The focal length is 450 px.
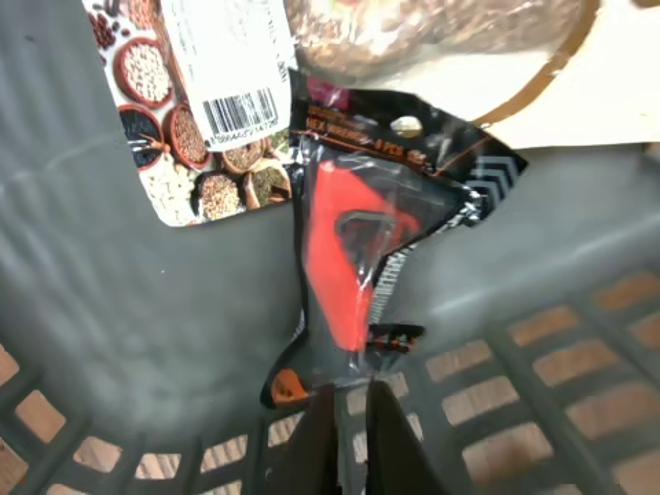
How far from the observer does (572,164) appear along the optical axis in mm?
175

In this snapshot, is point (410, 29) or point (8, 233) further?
point (8, 233)

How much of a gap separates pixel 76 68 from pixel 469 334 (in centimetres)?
18.3

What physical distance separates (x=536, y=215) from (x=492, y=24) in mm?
77

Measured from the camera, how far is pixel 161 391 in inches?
8.09

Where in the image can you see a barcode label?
[231,112]

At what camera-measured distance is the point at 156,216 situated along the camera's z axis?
0.180m

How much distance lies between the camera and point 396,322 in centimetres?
19.3

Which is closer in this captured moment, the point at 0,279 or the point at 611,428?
the point at 611,428

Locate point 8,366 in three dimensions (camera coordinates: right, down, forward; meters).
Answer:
(-0.129, 0.048, 0.187)

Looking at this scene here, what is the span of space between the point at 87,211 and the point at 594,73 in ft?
0.658

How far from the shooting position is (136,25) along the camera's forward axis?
0.509 ft

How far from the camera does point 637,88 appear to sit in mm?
160

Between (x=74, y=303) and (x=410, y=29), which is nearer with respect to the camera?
(x=410, y=29)

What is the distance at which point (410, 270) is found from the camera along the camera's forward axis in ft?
0.614

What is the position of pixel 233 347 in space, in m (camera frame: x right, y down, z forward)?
(-0.042, 0.044, 0.198)

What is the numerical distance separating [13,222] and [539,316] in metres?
0.216

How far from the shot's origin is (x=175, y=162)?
0.170m
